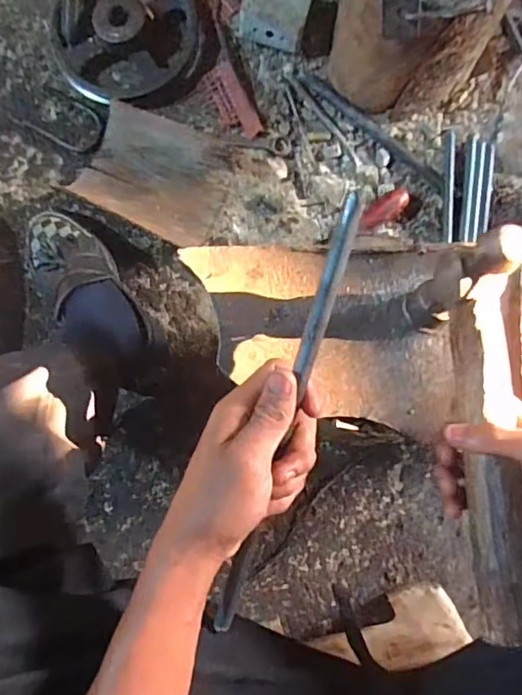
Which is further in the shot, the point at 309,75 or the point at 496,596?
the point at 309,75

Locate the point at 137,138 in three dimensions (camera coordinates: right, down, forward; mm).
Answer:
(-164, -276, 721)

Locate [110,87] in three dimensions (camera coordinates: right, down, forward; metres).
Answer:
(-0.205, -0.351, 0.744)

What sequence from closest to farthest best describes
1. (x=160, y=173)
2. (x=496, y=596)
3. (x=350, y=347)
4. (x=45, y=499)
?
(x=496, y=596) → (x=45, y=499) → (x=350, y=347) → (x=160, y=173)

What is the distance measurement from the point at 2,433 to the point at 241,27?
61.1 cm

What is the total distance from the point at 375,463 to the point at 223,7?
66.0cm

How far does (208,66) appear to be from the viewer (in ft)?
2.441

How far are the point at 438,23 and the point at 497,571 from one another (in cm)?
54.5

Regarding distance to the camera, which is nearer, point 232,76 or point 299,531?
point 299,531

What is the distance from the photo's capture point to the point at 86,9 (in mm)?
725

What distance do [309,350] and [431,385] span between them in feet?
0.624

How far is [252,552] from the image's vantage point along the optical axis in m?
0.644

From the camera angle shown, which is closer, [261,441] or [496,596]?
[261,441]

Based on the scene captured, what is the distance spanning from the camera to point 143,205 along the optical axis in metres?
0.712

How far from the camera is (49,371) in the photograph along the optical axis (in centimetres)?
48.4

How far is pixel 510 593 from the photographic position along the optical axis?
1.067ft

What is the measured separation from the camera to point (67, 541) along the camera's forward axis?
1.245 ft

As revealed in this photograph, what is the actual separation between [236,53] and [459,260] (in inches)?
21.35

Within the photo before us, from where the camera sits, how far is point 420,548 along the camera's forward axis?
64.4cm

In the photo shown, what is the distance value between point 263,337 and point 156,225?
1.009 feet

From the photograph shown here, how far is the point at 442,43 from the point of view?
1.986 feet

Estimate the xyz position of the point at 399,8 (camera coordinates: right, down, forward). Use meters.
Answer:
(0.142, -0.344, 0.565)

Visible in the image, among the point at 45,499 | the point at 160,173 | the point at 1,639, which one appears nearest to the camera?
the point at 1,639
